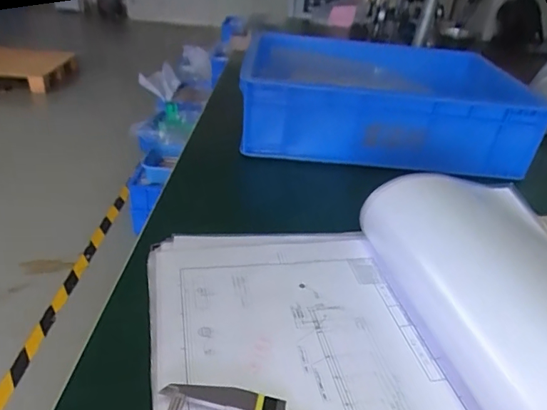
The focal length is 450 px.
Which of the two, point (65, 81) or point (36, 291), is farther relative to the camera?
point (65, 81)

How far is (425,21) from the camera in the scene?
39.52 inches

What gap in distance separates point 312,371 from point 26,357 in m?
1.046

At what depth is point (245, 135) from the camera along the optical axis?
0.625m

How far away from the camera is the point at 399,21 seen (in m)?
1.025

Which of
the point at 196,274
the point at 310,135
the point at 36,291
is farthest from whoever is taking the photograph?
the point at 36,291

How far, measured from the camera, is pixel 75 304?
1234mm

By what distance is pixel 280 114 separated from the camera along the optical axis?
0.576 metres

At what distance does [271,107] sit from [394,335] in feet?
1.075

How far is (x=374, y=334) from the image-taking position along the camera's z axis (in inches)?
13.85

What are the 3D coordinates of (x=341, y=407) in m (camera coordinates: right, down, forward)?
(0.045, 0.134, 0.300)

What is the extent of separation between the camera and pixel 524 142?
0.581m

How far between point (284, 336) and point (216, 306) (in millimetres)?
58

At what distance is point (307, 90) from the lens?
1.761ft

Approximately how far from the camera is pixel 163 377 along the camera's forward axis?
0.975 ft

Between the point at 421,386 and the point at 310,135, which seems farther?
the point at 310,135

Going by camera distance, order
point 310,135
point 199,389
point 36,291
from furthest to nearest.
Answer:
point 36,291, point 310,135, point 199,389

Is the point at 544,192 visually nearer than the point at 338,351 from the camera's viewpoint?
No

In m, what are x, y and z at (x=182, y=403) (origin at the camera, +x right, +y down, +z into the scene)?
(-0.056, 0.123, 0.283)

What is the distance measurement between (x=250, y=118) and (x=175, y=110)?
119.9 cm

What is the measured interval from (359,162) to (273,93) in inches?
6.08

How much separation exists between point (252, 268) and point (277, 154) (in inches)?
9.08

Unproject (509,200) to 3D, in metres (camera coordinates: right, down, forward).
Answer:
(0.223, -0.005, 0.427)
